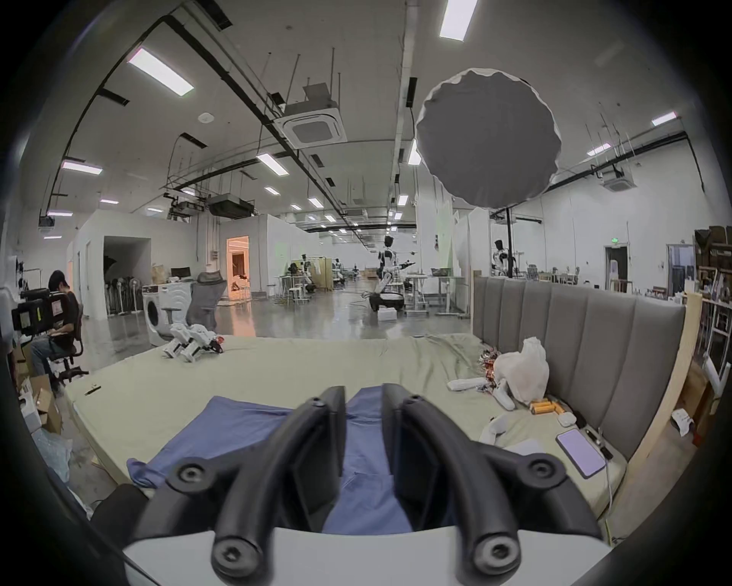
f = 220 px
Question: How far off is the surface at (195, 207) from whoever took this picture? Use meters. Answer in JSON.
Answer: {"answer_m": 5.72}

Question: For this image, determine the depth of the surface at (361, 271). Use meters. Answer in JSON.
Answer: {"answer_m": 7.95}

Question: How far away from the viewer does the surface at (368, 211) sit? Use meters. Answer in JSON.
Answer: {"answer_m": 8.07}

Question: what is distance of the surface at (350, 303) to the camera
Use meters. Answer in JSON.
Answer: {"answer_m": 5.58}

Question: How far is the surface at (213, 175) from me, looking through this camera? Use meters. Answer in JSON.
Answer: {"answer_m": 4.43}

Question: Between the surface at (551, 289) and the surface at (390, 182), which is further from where the shot was taken? Answer in JSON.
Answer: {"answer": "surface at (390, 182)"}

